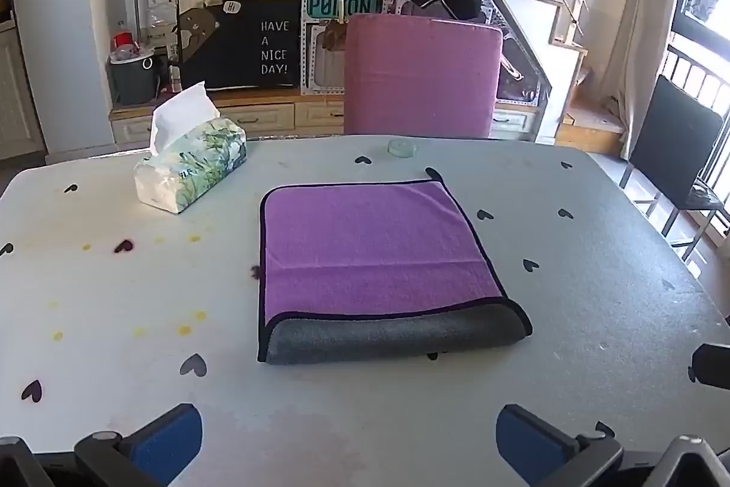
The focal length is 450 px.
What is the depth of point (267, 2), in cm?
177.8
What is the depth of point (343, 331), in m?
0.469
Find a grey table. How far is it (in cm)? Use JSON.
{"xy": [111, 299], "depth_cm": 49.5}
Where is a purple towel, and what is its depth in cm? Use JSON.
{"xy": [374, 251], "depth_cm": 57.7}
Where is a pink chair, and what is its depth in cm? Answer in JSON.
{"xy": [422, 74], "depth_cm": 188.4}
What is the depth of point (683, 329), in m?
0.526
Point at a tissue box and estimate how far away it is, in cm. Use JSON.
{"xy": [192, 167], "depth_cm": 59.3}
